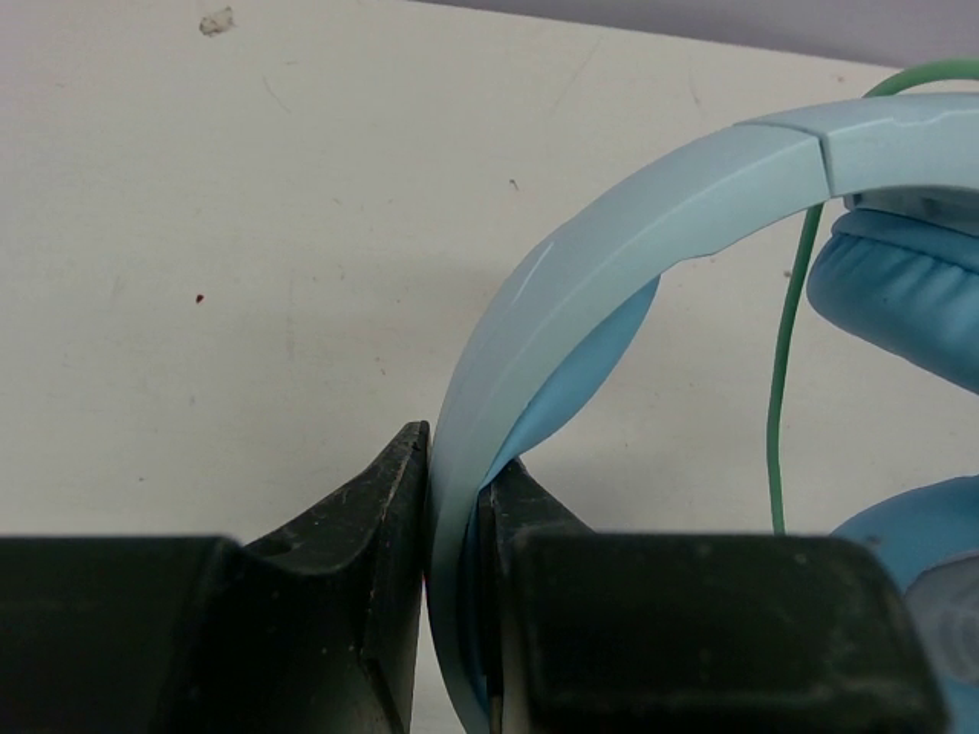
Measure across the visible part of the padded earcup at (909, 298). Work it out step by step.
True size ≈ 2.4 cm
Edges: (885, 350), (944, 228)
Size in the image = √((944 − 885)² + (350 − 228)²) = 136 px
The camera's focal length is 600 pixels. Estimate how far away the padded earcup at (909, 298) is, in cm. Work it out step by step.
Depth = focal length × true size ÷ size in the image = 600 × 2.4 ÷ 136 = 10.6 cm
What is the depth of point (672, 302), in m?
0.407
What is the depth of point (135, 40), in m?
0.448
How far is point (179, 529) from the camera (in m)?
0.333
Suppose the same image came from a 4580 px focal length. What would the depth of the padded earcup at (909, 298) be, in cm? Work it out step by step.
Depth = focal length × true size ÷ size in the image = 4580 × 2.4 ÷ 136 = 80.8 cm
